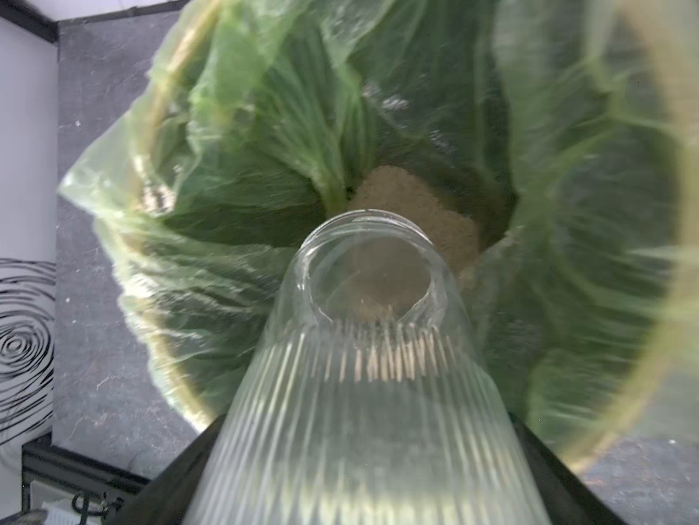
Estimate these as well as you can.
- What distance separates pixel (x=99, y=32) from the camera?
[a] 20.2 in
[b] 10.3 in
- [a]
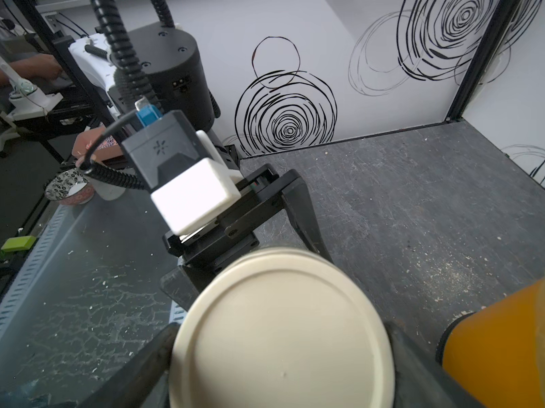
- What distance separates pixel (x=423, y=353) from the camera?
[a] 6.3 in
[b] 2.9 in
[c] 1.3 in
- [b]
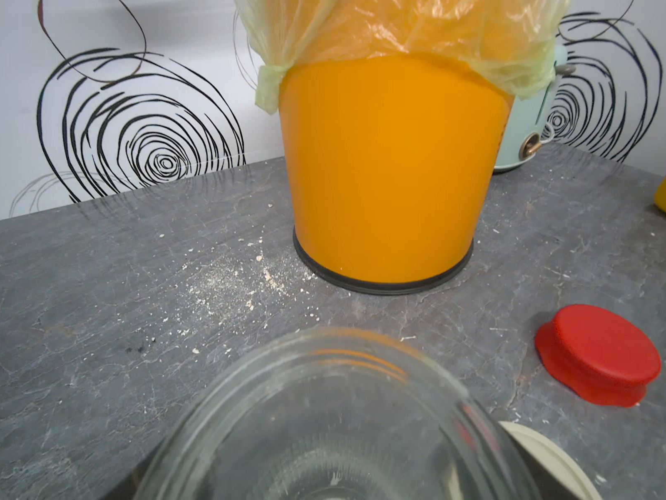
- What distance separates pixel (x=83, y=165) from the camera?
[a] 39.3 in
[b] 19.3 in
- [b]
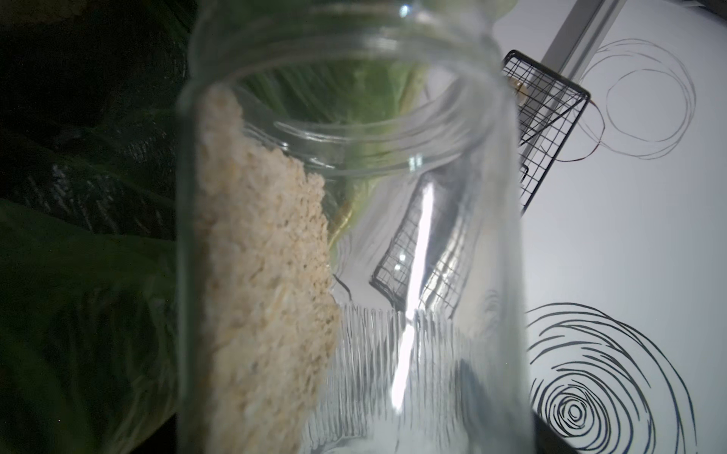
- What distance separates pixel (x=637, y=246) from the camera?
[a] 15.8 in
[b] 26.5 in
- [a]
